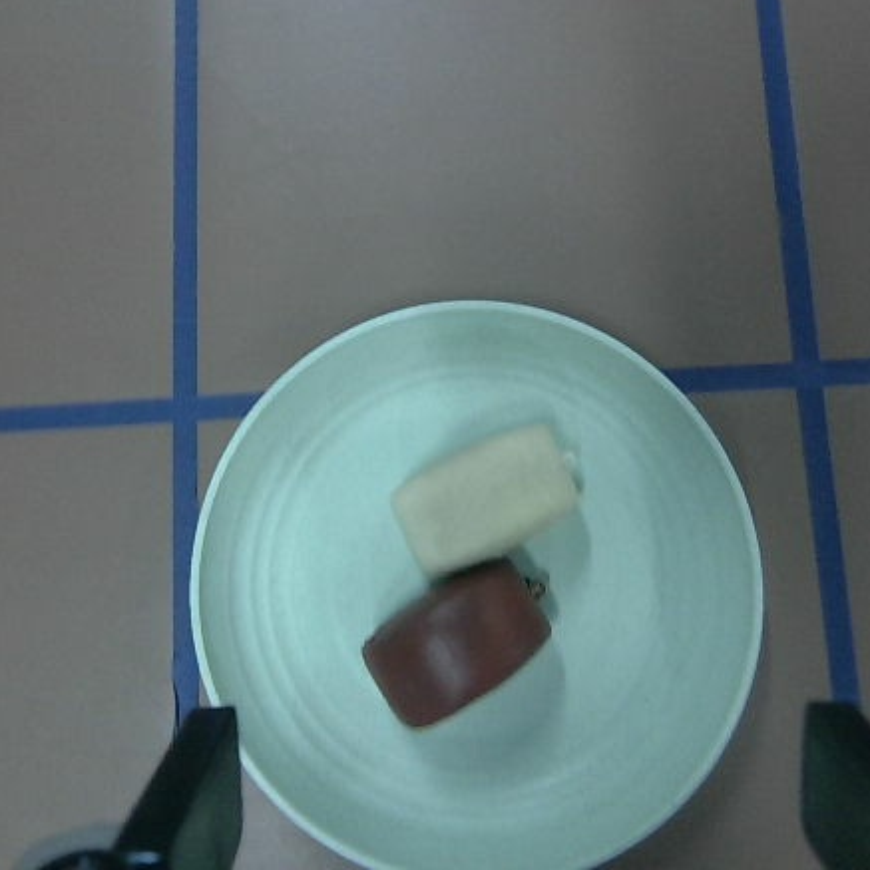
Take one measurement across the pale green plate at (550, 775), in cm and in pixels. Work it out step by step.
Actual size ≈ 19.9 cm
Opposite edges: (192, 585), (761, 585)
Apparent size = 761 - 192 = 569 px
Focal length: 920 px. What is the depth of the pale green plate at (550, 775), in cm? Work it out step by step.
Distance = focal length · actual size / apparent size = 920 · 19.9 / 569 = 32.2 cm
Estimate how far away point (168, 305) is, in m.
0.369
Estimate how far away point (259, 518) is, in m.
0.346
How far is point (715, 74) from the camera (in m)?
0.370
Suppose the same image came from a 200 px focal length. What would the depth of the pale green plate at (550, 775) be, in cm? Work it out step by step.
Distance = focal length · actual size / apparent size = 200 · 19.9 / 569 = 7.0 cm
